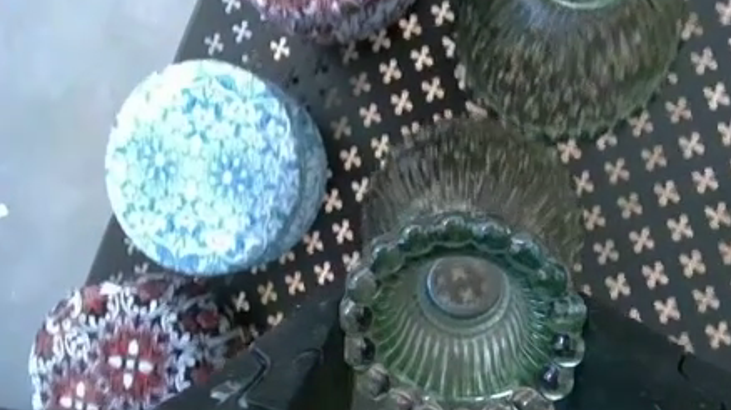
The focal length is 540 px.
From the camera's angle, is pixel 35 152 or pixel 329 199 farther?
pixel 35 152

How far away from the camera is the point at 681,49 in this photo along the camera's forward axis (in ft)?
0.468

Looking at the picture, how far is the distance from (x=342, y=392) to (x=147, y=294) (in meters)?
0.092

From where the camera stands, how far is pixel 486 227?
0.072m

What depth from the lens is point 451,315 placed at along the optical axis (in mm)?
82

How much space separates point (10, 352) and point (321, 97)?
1557 mm

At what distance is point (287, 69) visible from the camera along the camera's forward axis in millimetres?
175

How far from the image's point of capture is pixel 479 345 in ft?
0.265

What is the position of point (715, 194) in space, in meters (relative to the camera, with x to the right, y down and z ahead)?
(0.095, -0.003, 0.141)

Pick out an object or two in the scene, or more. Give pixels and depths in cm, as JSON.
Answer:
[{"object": "green holder", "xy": [466, 324], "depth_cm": 8.1}]

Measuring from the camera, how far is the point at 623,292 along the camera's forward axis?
0.148 meters

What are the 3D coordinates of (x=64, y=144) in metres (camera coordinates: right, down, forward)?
(-0.716, -0.144, 1.336)

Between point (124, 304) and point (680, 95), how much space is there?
166mm

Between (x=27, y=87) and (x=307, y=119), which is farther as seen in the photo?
(x=27, y=87)

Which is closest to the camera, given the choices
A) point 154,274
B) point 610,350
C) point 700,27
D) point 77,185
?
point 610,350

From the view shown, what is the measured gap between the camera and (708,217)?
0.464ft

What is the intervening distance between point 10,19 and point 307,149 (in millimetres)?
1567

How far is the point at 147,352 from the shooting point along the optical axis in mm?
154
